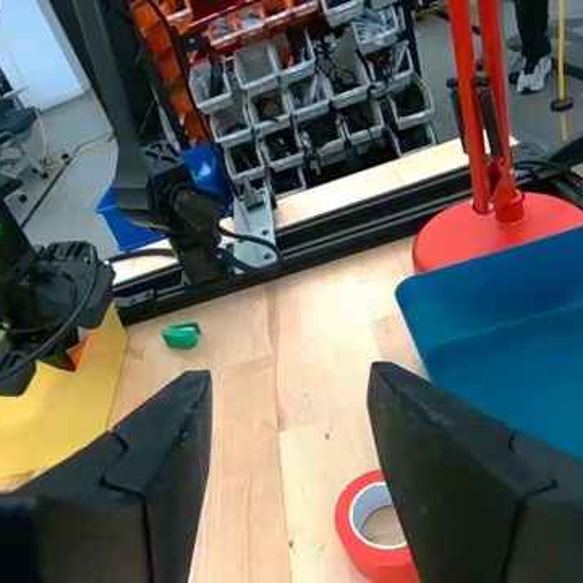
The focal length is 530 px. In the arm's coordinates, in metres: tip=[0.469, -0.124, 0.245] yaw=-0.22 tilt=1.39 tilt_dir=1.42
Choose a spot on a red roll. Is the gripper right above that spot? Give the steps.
Red roll: pixel (374, 519)
Going straight down, the gripper lands: below the picture
Gap right in the picture: about -0.004 m
Gap up in the picture: about 0.126 m
Picture right, in the arm's axes = (cos(yaw), sin(yaw)) = (cos(-0.22), sin(-0.22)) = (0.976, -0.218)
Picture up, in the arm's axes = (-sin(yaw), cos(yaw)) = (0.218, 0.976)
Move = gap right * picture right + gap up * picture up = -0.004 * (0.976, -0.218) + 0.126 * (0.218, 0.976) = (0.024, 0.124) m
Target = tip + move = (0.469, -0.124) + (0.024, 0.124) = (0.493, 0.000) m
Distance to move = sqrt(0.024^2 + 0.124^2) = 0.126 m
Lined up (within 0.02 m)? 0.126 >= 0.02, so no
